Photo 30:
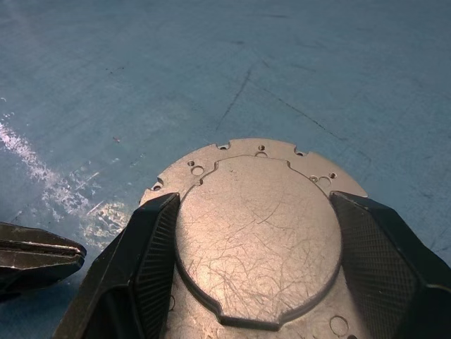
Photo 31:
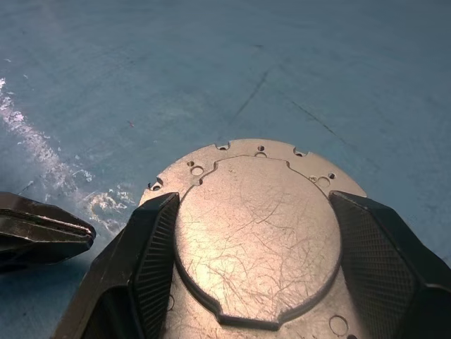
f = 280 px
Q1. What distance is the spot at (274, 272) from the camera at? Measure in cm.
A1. It's about 8.3 cm away.

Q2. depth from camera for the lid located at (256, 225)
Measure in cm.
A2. 9.3 cm, roughly.

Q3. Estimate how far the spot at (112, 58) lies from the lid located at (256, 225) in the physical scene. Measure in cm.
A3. 22.5 cm

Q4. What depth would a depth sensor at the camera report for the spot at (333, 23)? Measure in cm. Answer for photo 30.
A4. Estimated at 27.4 cm.

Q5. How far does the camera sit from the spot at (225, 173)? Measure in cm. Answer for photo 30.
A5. Maybe 10.9 cm.

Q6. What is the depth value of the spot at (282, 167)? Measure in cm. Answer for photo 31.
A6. Approximately 11.0 cm.

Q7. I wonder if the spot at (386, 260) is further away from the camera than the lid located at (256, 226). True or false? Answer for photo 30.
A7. False.

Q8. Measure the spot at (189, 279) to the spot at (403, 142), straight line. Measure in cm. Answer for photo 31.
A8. Around 17.0 cm.

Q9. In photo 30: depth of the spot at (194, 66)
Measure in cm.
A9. Roughly 24.0 cm.

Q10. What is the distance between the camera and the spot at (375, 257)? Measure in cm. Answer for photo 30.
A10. It's about 7.4 cm away.

